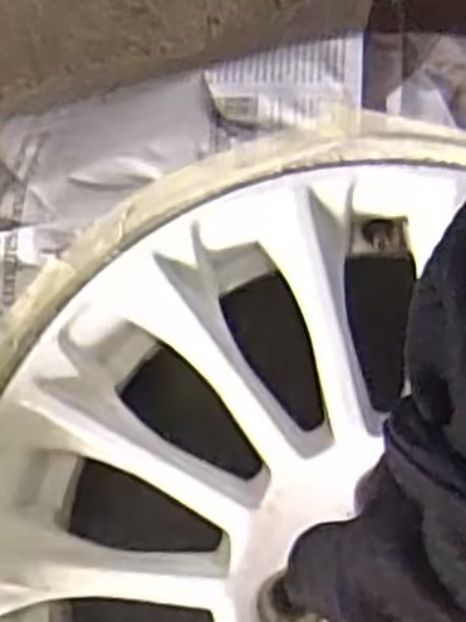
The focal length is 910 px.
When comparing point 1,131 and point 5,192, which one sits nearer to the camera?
point 5,192

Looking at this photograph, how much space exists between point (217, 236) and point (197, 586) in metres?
0.173

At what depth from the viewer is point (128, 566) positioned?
46.6cm

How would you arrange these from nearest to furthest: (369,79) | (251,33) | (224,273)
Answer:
(369,79) < (224,273) < (251,33)

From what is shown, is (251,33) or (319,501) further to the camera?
(251,33)

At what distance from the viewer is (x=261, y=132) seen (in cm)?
46.1

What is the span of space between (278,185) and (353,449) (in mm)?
139

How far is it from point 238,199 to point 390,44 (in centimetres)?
11.2

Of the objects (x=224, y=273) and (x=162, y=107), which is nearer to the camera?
(x=162, y=107)

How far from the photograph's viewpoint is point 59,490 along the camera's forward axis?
0.506m

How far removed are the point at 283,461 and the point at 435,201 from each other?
0.511 ft

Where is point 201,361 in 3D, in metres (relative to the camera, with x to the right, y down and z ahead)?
(-0.016, 0.025, 0.480)

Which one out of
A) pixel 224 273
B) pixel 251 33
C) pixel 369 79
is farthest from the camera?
pixel 251 33

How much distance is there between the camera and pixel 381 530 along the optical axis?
0.990 feet

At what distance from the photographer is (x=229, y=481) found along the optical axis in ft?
1.551

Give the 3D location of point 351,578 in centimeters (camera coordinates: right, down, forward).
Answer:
(3.9, 8.7, 30.6)

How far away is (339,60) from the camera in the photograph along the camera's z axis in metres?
0.454

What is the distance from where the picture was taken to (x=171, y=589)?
0.462m

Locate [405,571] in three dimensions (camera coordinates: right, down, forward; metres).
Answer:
(0.055, 0.082, 0.298)

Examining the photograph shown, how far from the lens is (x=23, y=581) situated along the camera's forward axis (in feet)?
1.532

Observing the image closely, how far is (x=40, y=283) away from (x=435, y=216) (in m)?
0.208

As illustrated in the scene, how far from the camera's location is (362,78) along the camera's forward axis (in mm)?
452

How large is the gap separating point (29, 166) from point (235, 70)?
118 mm
